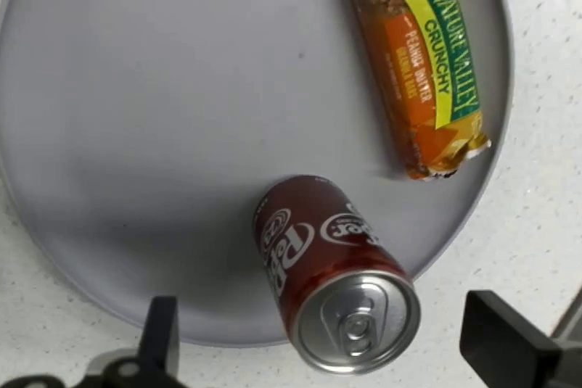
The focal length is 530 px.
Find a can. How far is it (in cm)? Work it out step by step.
Location: (340, 283)
Opposite edges: (280, 313), (378, 238)
Apparent size = sqrt((378 - 280)**2 + (313 - 238)**2) = 123 px
True size ~ 5.3 cm
Distance from the camera = focal length * true size / apparent size = 530 * 5.3 / 123 = 22.8 cm
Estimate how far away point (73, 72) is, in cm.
26.3
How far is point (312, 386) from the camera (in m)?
0.37
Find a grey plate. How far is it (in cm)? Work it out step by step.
Location: (173, 102)
Opposite edges: (3, 172), (488, 172)
Apparent size = 488 - 3 = 485 px
True size ~ 26.3 cm
Distance from the camera = focal length * true size / apparent size = 530 * 26.3 / 485 = 28.7 cm
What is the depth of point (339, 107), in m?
0.28
